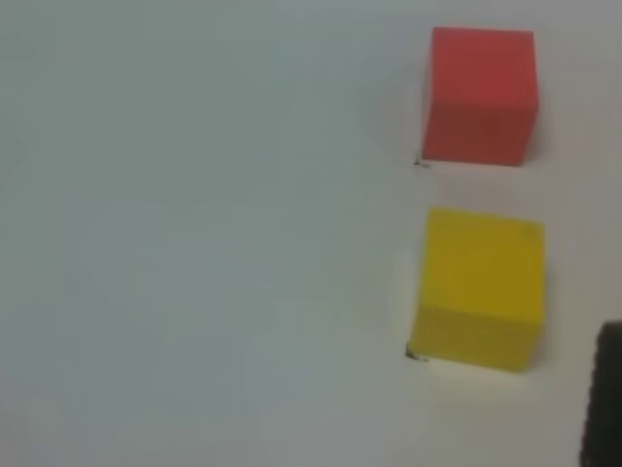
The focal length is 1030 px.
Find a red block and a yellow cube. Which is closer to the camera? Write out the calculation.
Red block: pixel (480, 106), depth ≈ 40.4 cm
Yellow cube: pixel (483, 275), depth ≈ 35.7 cm
Depths: 35.7 < 40.4
Closer to the camera: yellow cube
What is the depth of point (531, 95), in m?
0.403
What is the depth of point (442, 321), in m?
0.359
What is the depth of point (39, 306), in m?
0.407
